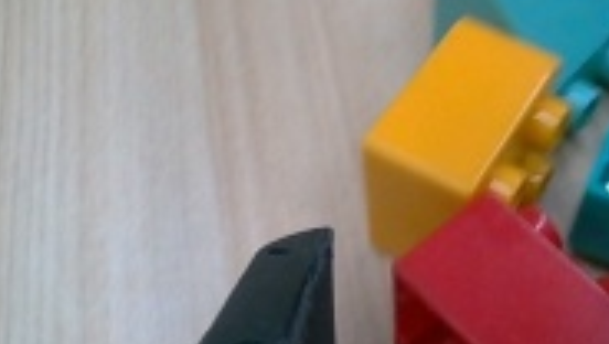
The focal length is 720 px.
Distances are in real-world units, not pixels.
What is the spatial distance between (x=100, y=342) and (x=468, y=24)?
83mm

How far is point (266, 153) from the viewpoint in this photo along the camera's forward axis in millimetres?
149

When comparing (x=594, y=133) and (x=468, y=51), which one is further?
(x=594, y=133)

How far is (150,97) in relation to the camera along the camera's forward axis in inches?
6.32

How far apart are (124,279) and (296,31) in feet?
0.220

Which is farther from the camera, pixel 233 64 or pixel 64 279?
pixel 233 64

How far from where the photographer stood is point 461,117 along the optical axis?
109 millimetres

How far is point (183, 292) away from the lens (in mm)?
134

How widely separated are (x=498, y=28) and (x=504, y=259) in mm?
60

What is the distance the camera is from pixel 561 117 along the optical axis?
0.352 ft

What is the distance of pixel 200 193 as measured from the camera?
0.477 feet

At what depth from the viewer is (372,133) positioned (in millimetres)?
109

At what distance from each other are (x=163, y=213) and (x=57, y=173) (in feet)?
0.079

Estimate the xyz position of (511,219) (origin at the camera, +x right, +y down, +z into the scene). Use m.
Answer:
(0.025, 0.006, 0.083)

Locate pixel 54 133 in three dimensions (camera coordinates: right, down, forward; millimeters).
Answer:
(-50, -7, 158)

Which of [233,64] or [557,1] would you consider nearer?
[557,1]

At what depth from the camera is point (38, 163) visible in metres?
0.154
